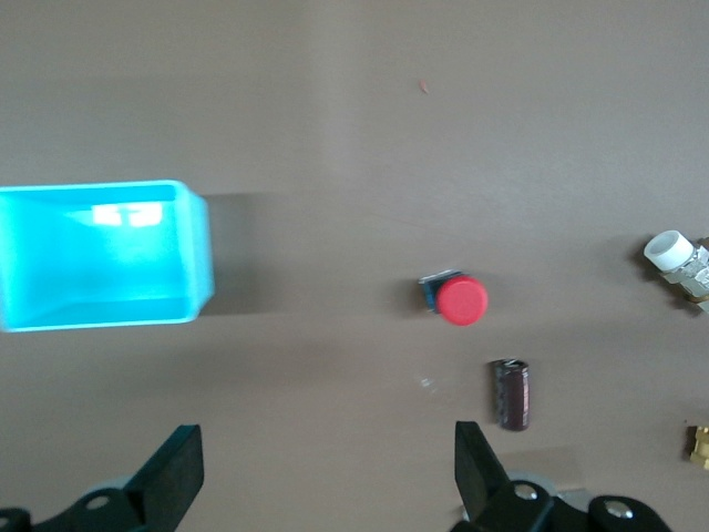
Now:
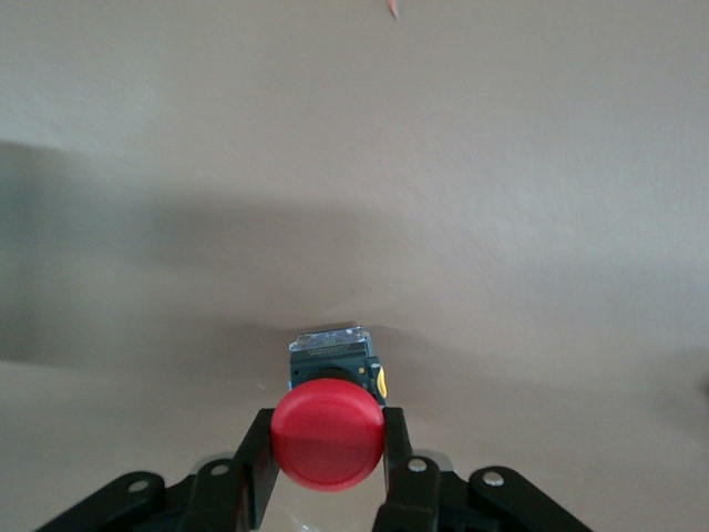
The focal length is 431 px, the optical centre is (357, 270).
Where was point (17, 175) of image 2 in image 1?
[239, 209]
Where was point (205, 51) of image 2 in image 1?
[330, 126]
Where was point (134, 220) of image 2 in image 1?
[304, 221]
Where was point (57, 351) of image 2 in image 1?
[270, 303]
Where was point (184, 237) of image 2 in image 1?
[333, 226]
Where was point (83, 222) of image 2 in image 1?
[277, 228]
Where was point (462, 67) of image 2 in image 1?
[464, 110]
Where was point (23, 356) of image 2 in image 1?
[252, 309]
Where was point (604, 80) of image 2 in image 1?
[538, 104]
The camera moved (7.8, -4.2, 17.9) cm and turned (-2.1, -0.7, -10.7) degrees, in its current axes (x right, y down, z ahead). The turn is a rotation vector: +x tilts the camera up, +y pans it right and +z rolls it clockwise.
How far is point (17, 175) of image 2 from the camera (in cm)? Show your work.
Same point in image 1: (239, 209)
Lens distortion: small
Without the rotation = (239, 209) rotated by (2.1, 0.7, 10.7) degrees = (259, 173)
Disparity in x = 259 - 17 = 242 px
Pixels from centre = 259 - 357 = -98 px
Depth = (focal length × move right - pixels from centre × move ahead) / disparity = (431 × 7.8 - (-98) × 17.9) / 242 = (3361.8 - (-1754.2)) / 242 = 5116 / 242 = 21.1 cm
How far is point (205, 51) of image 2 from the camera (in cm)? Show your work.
Same point in image 1: (330, 126)
Lens distortion: small
Without the rotation = (330, 126) rotated by (2.1, 0.7, 10.7) degrees = (364, 106)
Disparity in x = 364 - 205 = 159 px
Pixels from centre = 364 - 357 = 7 px
Depth = (focal length × move right - pixels from centre × move ahead) / disparity = (431 × 7.8 - 7 × 17.9) / 159 = (3361.8 - 125.3) / 159 = 3236.5 / 159 = 20.4 cm
